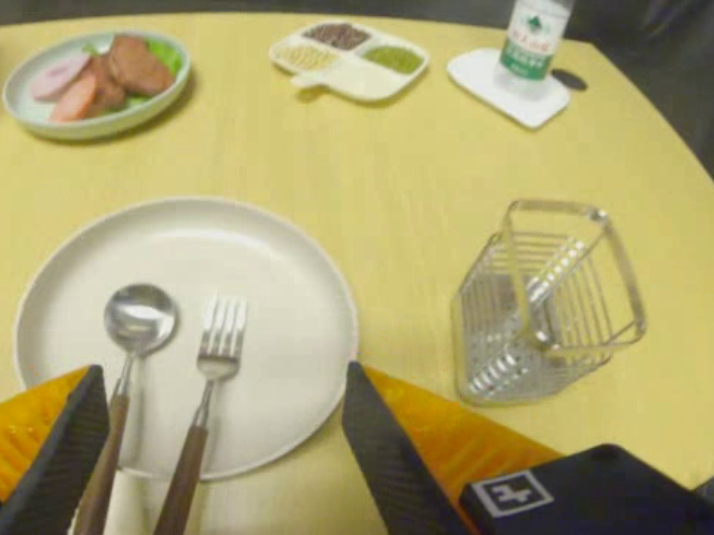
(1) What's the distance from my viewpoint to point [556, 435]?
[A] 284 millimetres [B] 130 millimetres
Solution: [A]
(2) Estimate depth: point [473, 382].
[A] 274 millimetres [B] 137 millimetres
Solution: [A]
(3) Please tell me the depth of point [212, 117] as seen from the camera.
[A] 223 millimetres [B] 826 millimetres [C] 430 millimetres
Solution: [C]
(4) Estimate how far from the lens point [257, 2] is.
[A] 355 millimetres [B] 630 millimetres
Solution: [B]
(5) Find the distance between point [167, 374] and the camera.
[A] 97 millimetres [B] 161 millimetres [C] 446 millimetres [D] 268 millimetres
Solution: [D]
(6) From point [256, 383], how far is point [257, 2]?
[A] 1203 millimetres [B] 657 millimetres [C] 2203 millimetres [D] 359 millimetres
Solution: [B]
